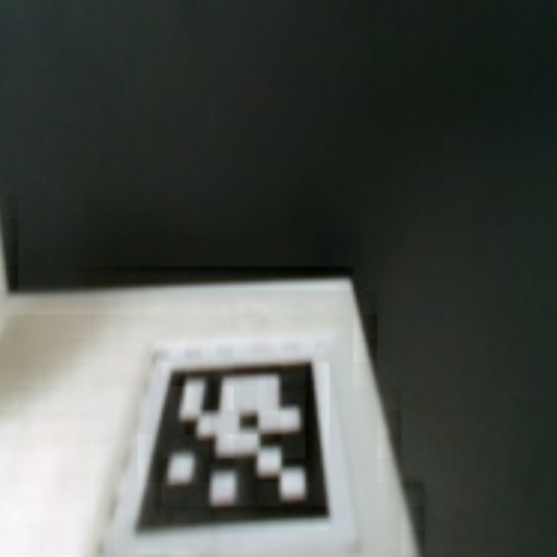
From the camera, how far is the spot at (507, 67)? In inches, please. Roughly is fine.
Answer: 4 inches
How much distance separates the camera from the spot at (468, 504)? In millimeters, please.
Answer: 112 millimeters
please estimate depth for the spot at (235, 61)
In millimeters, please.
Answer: 88 millimeters
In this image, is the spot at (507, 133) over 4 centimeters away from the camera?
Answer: Yes
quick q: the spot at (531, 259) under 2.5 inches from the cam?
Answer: No
